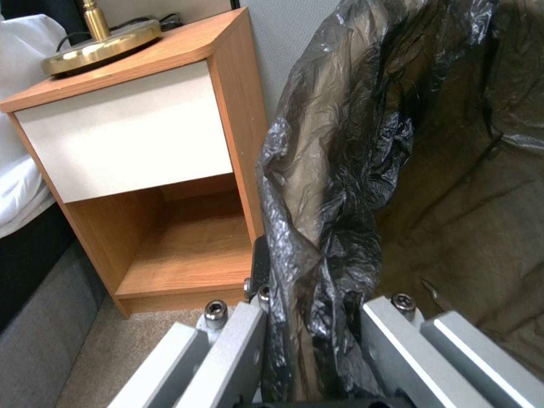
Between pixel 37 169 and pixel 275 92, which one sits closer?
pixel 37 169

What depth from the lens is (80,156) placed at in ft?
1.50

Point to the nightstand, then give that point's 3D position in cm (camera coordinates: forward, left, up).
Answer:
(142, 148), at (44.1, 20.6, 7.1)

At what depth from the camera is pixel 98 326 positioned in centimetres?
64.1

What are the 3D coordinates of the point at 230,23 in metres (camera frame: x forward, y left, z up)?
(0.465, 0.069, 0.232)

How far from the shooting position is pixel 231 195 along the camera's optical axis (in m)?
0.78

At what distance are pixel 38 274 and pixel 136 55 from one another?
1.189ft

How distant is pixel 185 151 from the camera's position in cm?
43.5

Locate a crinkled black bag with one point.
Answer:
[340,170]

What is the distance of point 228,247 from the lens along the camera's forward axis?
2.106 ft

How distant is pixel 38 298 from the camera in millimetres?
518

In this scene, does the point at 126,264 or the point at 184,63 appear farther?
the point at 126,264

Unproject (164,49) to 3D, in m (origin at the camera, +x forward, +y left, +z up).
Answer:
(0.430, 0.167, 0.185)

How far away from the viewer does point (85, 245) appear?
55.1 cm

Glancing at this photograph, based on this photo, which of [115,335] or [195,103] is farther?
[115,335]

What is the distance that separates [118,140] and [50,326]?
0.33m

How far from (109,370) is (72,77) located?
1.397 ft

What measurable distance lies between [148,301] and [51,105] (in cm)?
34.9

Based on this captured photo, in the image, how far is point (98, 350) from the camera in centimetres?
60.1
